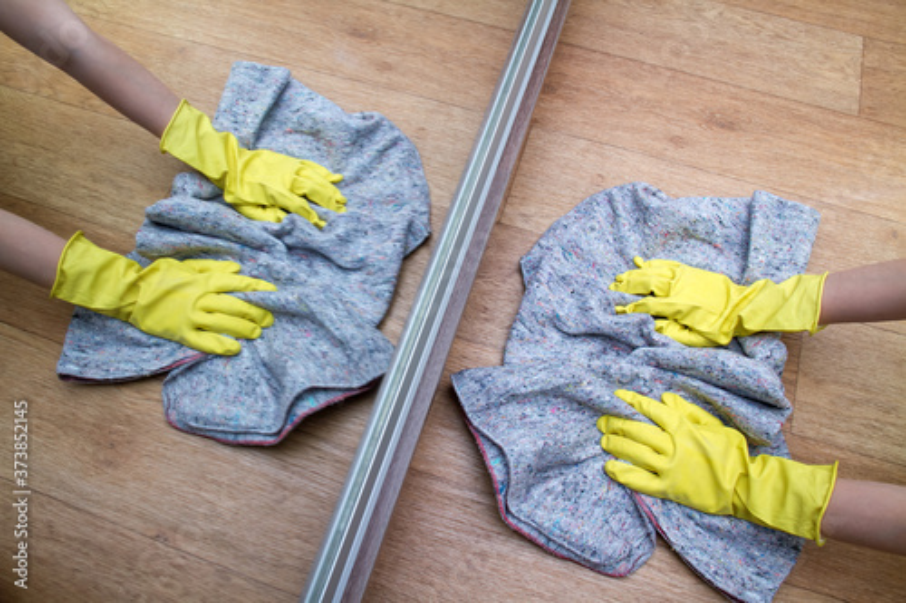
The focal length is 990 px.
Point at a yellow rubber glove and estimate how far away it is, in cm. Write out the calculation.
Position in the image: (713, 468)
Edges: (598, 422), (825, 509)
Apparent size = sqrt((825 - 598)**2 + (509 - 422)**2) = 243 px
Physical size ~ 25.0 cm
Distance = focal length * physical size / apparent size = 990 * 25.0 / 243 = 101.9 cm
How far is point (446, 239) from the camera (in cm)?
107.5
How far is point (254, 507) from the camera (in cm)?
87.2
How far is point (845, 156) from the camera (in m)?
1.269
